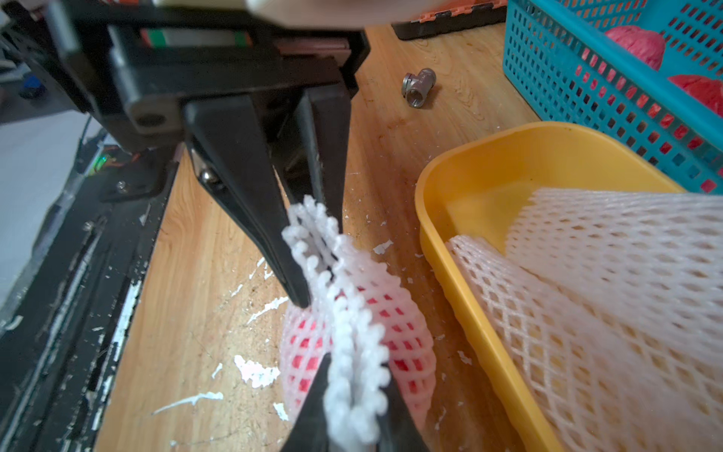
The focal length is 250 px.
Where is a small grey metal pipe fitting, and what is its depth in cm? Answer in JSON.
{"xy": [418, 87], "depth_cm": 32.2}
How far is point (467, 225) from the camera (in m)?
0.236
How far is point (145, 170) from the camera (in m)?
0.313
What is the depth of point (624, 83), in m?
0.187
